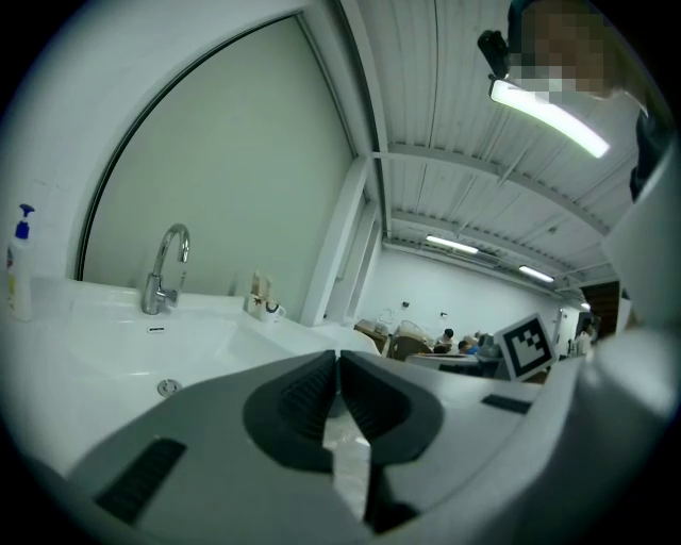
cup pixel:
column 270, row 312
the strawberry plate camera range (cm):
not found
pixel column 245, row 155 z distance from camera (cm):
59
